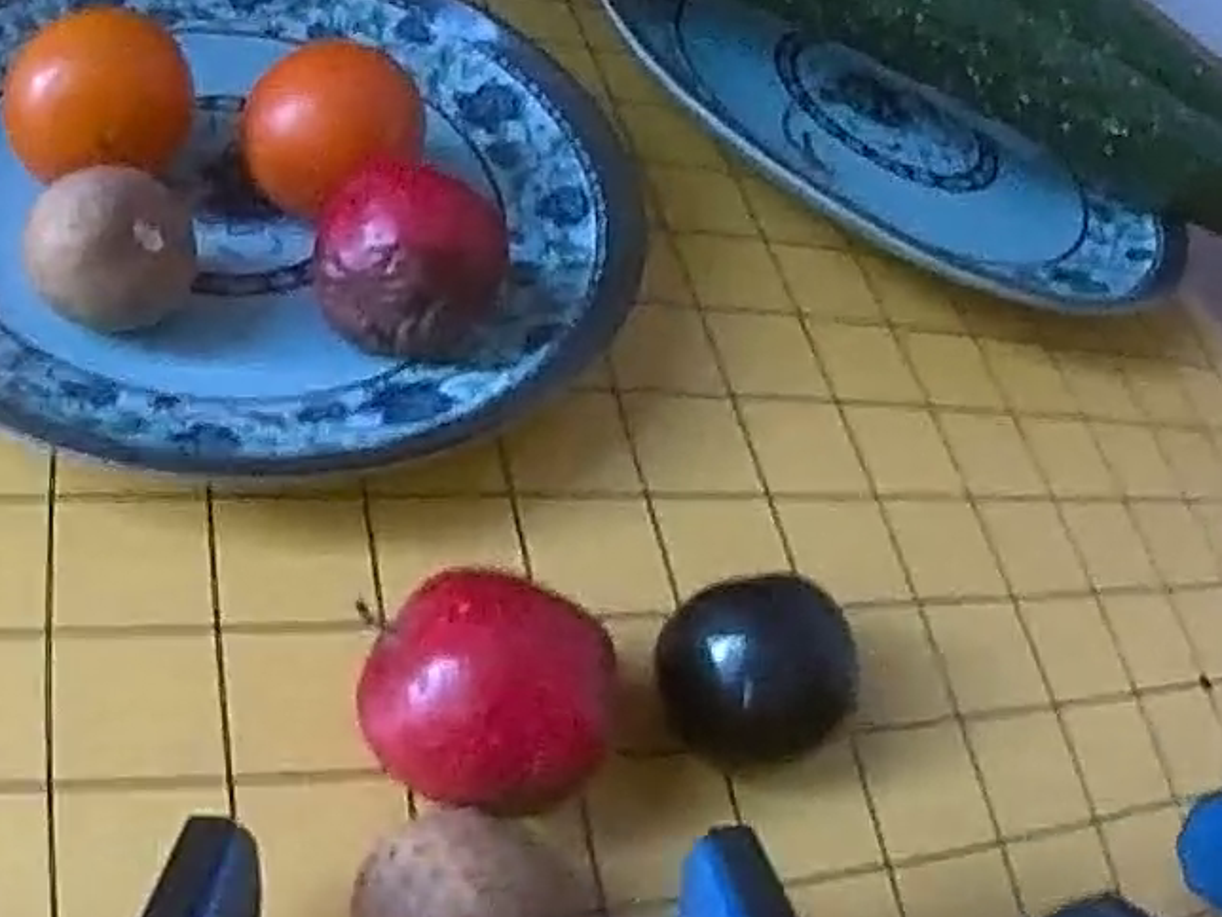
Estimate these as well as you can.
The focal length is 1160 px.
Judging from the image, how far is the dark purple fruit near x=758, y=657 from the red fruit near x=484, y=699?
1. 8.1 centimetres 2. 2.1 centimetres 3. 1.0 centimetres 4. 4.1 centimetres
4
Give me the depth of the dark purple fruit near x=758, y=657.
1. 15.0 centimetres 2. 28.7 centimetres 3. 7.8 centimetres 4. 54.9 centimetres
1
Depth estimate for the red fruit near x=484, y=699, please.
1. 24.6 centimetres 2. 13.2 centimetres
2
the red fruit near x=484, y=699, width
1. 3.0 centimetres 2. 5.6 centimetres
1
